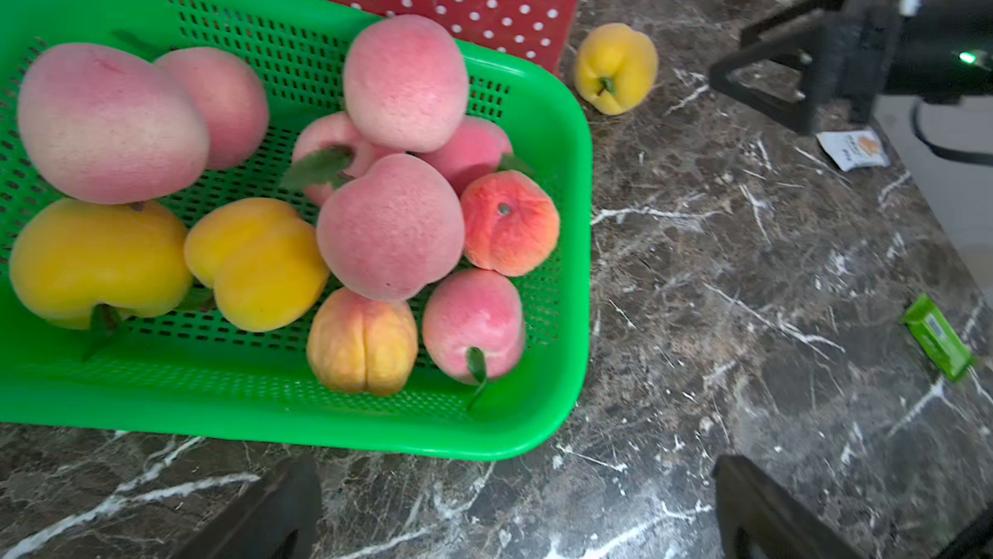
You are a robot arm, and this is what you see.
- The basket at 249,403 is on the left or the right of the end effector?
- Left
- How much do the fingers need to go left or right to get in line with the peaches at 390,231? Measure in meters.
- 0.064 m left
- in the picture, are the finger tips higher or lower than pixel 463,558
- Higher
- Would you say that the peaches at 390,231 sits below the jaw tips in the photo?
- No
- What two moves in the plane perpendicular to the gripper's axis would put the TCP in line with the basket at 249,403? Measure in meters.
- 0.139 m left, 0.081 m down
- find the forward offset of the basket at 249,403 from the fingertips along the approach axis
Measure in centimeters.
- About 9.5 cm
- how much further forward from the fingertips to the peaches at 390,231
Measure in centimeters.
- About 13.2 cm
